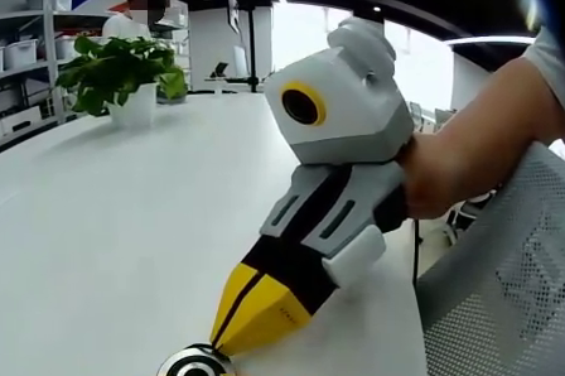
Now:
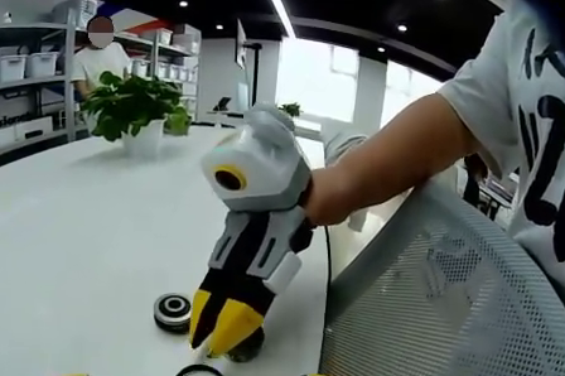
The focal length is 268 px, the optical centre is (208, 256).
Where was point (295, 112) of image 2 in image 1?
hidden
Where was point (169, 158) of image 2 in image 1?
[167, 127]
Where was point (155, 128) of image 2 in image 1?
[147, 93]
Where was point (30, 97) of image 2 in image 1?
[15, 90]
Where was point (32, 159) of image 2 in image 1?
[14, 149]
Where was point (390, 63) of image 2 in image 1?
[386, 23]
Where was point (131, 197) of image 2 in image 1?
[121, 176]
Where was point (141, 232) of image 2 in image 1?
[134, 225]
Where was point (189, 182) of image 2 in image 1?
[195, 149]
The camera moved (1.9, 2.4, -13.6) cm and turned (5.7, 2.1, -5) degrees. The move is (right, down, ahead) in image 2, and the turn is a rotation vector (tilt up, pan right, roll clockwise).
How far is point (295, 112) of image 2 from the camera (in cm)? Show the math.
Same point in image 1: hidden, so can't triangulate
Depth: about 371.4 cm
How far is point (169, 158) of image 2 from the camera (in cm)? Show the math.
Same point in image 1: (167, 127)
Lens distortion: too large to triangulate
Depth: about 81.9 cm
